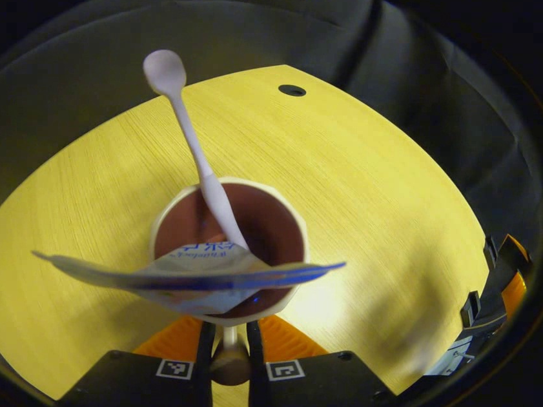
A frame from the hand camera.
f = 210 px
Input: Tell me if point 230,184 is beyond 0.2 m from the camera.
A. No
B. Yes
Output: A. No
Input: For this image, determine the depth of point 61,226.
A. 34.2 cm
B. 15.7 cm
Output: B. 15.7 cm
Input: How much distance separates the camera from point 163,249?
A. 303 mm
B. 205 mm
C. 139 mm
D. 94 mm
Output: D. 94 mm
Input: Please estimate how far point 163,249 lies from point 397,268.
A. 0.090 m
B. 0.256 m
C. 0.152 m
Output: B. 0.256 m
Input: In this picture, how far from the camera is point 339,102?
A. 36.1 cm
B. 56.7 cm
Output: A. 36.1 cm
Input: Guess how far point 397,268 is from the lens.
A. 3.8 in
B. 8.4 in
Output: B. 8.4 in
